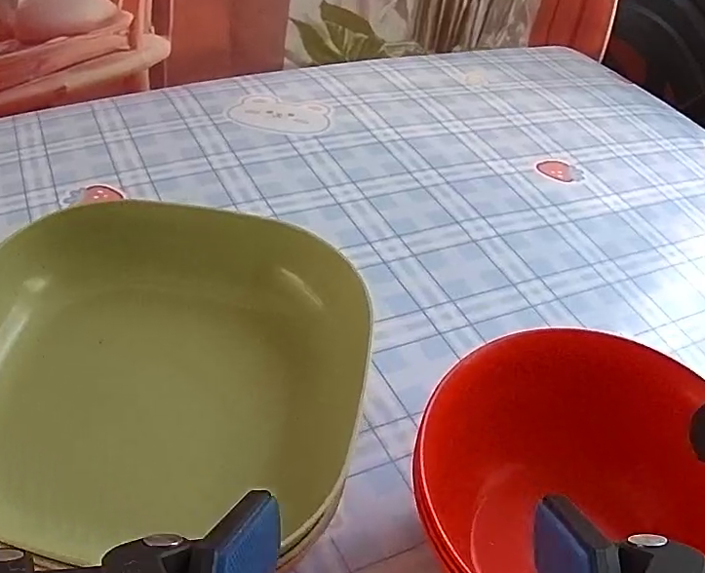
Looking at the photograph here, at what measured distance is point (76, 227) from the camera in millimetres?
234

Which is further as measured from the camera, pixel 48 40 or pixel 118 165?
pixel 48 40

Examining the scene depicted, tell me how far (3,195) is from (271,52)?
330 mm

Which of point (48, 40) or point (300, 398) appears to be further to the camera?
point (48, 40)

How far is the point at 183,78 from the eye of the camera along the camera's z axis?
56.7 centimetres

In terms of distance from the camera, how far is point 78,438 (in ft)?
0.662

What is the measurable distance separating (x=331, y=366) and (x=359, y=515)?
4.5 cm

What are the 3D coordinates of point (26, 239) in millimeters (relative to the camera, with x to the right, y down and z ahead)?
(-109, -17, 225)

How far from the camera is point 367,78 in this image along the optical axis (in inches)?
17.66

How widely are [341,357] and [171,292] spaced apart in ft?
0.231

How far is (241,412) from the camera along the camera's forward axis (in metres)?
0.216

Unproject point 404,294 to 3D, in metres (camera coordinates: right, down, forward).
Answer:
(0.020, 0.003, 0.289)

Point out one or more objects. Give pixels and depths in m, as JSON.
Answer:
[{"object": "plaid worktop", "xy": [613, 261], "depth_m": 0.328}]

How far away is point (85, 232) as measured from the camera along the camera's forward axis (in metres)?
0.235

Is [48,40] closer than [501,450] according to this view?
No

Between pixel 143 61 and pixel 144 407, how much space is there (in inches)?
15.77

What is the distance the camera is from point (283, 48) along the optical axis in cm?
59.2

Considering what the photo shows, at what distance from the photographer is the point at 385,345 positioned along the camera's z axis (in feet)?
0.874
